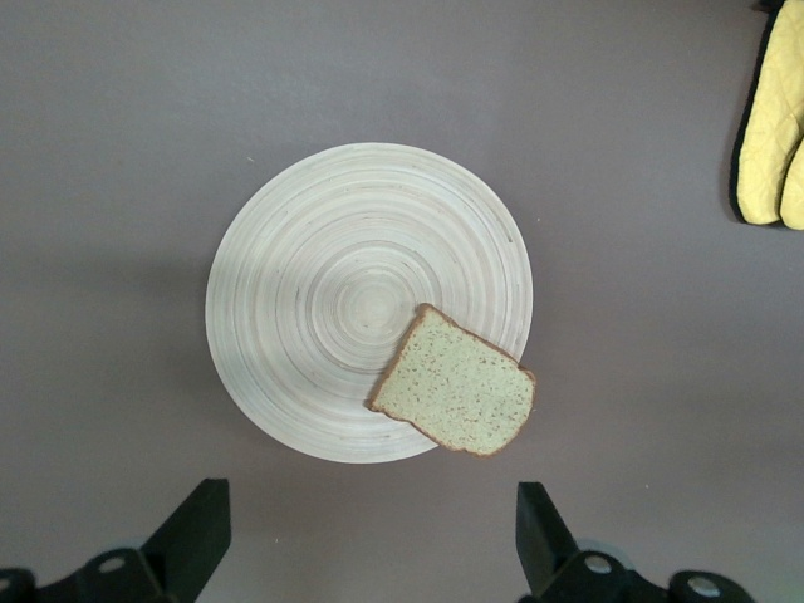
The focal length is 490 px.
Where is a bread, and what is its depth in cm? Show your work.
Location: (450, 383)
Edges: (396, 354), (523, 424)
Apparent size = √((523 - 396)² + (424 - 354)²) = 145 px
Real size ≈ 14.2 cm
Depth = focal length × real size / apparent size = 490 × 14.2 / 145 = 48.0 cm
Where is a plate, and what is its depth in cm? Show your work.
Location: (367, 231)
Edges: (250, 418), (479, 179)
Apparent size = √((479 - 250)² + (418 - 179)²) = 331 px
Real size ≈ 30.5 cm
Depth = focal length × real size / apparent size = 490 × 30.5 / 331 = 45.2 cm
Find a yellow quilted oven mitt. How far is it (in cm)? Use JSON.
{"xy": [766, 172], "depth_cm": 52.1}
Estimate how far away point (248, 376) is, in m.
0.447
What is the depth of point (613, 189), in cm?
50.5
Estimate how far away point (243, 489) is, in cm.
49.3
